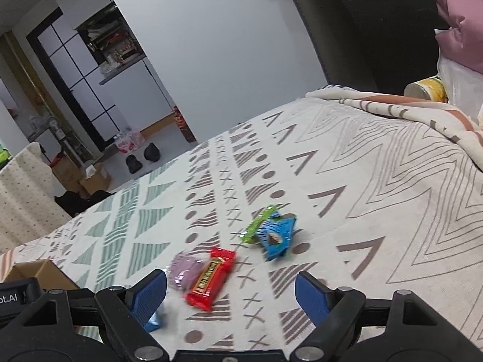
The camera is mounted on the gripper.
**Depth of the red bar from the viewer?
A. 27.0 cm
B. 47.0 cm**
A

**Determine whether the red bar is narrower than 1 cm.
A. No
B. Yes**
A

